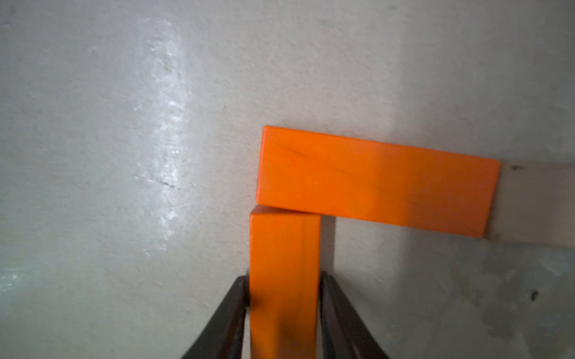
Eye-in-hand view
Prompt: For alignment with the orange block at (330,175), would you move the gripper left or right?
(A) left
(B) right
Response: (B) right

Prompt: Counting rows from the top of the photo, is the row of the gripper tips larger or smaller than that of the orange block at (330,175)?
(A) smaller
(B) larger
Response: (B) larger

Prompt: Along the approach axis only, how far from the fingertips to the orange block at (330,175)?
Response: 7 millimetres

